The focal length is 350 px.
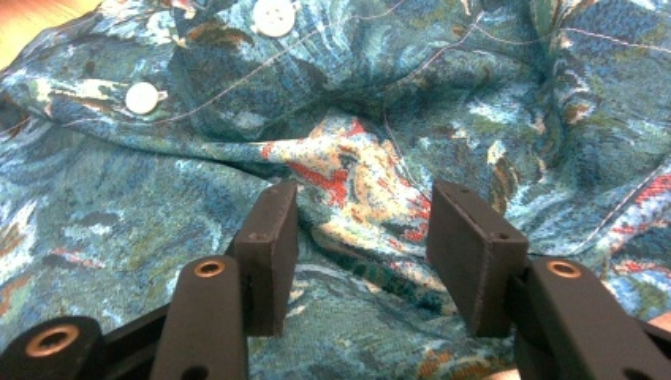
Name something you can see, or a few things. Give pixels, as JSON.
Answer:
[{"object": "shirt", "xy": [348, 95]}]

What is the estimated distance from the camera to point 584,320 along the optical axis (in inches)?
2.15

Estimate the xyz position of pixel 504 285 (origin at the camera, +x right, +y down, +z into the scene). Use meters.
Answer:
(0.036, 0.020, 0.072)

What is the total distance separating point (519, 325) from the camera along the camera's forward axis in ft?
0.227

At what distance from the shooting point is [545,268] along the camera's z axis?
68mm

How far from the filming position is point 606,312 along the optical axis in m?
0.056

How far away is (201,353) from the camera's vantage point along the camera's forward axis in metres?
0.048

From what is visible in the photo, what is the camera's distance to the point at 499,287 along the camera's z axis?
72 millimetres

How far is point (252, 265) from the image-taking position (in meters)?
0.072

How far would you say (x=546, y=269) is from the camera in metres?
0.067

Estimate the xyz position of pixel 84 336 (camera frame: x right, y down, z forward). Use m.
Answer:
(-0.039, 0.023, 0.054)
